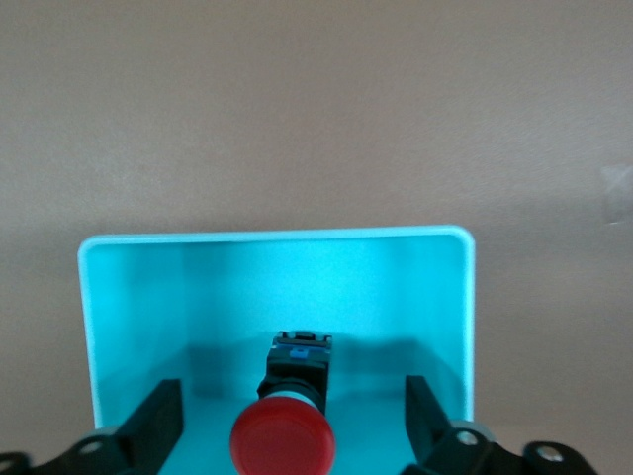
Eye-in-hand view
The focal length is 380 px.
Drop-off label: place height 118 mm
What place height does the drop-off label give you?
118 mm
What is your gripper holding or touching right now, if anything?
It doesn't appear to be holding or touching anything.
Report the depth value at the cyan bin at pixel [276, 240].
20.8 cm.
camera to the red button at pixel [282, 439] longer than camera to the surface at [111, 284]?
No.
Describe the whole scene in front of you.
A bright cyan rectangular bin sits on a plain greyish-beige surface. Inside it is a round red button attached to a black housing with a small blue part. Your two black gripper fingers are spread apart, one on each side of the button.
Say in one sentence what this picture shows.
A red push button with a black body sits in a cyan bin, with two black gripper fingers reaching in from the bottom of the view.
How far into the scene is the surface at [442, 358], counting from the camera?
17.8 cm.
